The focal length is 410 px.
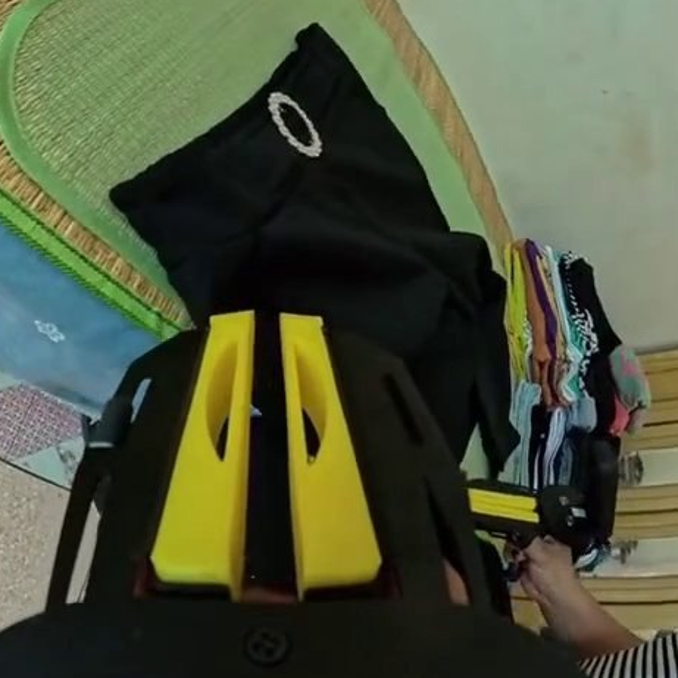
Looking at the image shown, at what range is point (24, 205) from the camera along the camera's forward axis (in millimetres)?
166

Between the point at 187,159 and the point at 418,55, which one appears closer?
the point at 187,159

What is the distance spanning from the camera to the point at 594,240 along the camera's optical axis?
1.349m

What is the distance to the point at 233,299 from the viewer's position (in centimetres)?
25.4

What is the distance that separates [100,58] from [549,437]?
1131mm

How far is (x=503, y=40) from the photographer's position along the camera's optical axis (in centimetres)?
85.0

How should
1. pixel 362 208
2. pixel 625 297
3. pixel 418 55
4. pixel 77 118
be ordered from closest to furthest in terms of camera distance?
pixel 77 118 < pixel 362 208 < pixel 418 55 < pixel 625 297

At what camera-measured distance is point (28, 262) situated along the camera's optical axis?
17.8 centimetres

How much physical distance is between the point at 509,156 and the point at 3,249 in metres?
1.315

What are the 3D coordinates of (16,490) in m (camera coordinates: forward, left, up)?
(0.534, 0.538, -0.267)

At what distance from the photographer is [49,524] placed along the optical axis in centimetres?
57.1

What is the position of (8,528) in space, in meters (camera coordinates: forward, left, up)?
(0.507, 0.547, -0.333)

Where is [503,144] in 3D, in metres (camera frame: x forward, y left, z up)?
(1.126, -0.512, 0.570)

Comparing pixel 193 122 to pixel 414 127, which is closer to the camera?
pixel 193 122

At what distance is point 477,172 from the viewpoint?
3.560 feet

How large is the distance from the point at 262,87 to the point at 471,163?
86.0 cm

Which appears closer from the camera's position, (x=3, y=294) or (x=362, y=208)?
(x=3, y=294)

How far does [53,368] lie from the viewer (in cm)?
27.8

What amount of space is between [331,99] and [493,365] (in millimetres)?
600

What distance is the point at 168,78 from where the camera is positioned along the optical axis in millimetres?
259

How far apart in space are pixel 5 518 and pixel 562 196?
66.01 inches

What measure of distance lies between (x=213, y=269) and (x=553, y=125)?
46.97 inches

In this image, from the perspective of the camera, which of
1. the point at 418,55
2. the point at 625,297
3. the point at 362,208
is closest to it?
the point at 362,208
